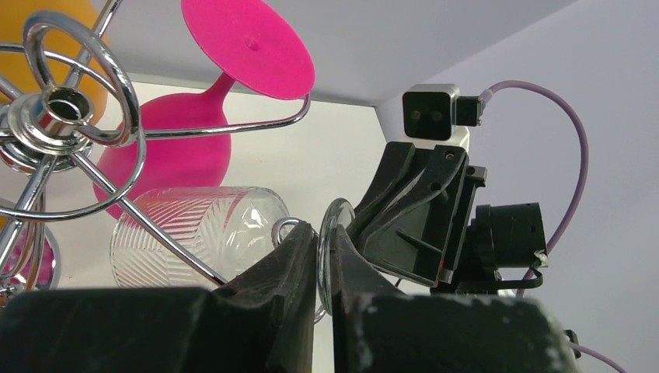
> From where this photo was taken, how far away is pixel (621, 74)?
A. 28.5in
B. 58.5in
A
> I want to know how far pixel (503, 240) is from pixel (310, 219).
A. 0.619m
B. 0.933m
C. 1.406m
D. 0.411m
D
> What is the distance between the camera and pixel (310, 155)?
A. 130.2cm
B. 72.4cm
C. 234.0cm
B
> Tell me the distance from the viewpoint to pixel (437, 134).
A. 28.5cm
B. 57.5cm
A
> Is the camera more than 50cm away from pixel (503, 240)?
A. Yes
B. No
B
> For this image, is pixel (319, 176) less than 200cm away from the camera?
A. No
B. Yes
B
